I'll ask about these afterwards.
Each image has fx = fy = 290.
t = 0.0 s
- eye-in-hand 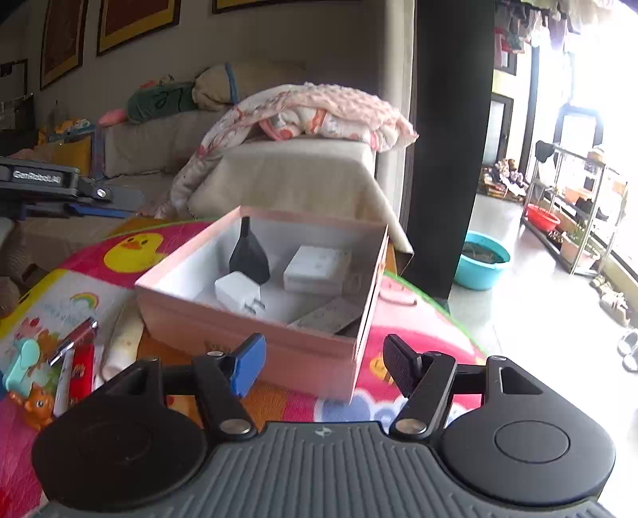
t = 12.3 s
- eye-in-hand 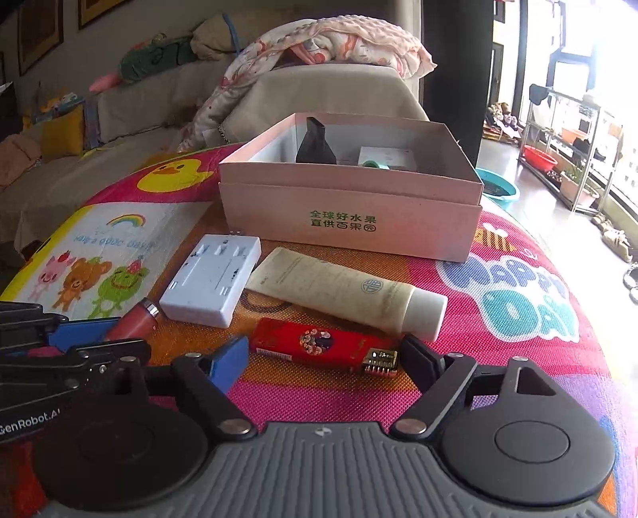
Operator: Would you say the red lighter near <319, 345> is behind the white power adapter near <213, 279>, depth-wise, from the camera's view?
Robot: nope
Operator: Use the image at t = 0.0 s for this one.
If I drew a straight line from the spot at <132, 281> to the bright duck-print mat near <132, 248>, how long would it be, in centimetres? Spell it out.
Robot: ten centimetres
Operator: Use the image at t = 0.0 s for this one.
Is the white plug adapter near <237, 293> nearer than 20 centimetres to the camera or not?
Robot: nope
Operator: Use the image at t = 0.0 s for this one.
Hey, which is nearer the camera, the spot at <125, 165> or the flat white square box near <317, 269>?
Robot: the flat white square box near <317, 269>
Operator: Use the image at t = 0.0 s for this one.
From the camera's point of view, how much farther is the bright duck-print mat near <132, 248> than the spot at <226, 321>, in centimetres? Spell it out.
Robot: twenty-one centimetres
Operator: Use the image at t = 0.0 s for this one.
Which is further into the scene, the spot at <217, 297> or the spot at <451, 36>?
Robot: the spot at <451, 36>
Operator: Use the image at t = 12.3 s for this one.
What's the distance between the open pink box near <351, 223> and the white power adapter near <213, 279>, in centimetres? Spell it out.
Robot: ten centimetres
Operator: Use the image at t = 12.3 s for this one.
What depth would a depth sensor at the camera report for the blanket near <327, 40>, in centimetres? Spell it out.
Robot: forty-one centimetres
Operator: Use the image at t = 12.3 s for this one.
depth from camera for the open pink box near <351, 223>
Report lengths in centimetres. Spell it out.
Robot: twenty-two centimetres
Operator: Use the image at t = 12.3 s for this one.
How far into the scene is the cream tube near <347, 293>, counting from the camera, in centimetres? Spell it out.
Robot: seventeen centimetres
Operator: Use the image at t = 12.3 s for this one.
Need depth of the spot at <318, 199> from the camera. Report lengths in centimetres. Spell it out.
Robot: twenty-one centimetres
